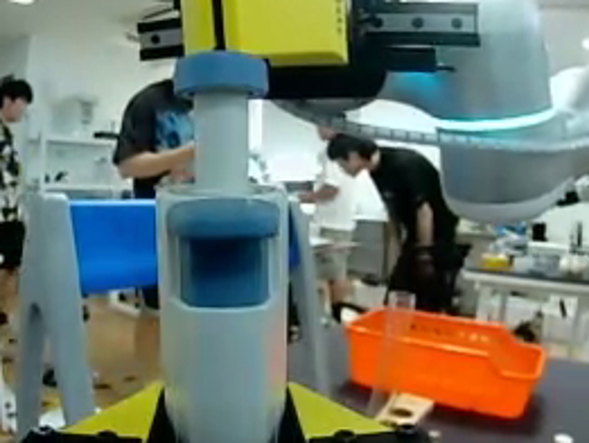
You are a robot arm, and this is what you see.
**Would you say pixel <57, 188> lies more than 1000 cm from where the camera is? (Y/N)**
N

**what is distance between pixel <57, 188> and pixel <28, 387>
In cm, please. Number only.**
461.1

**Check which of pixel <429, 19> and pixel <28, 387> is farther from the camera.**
pixel <28, 387>

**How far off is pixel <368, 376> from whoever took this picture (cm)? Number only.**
67.8

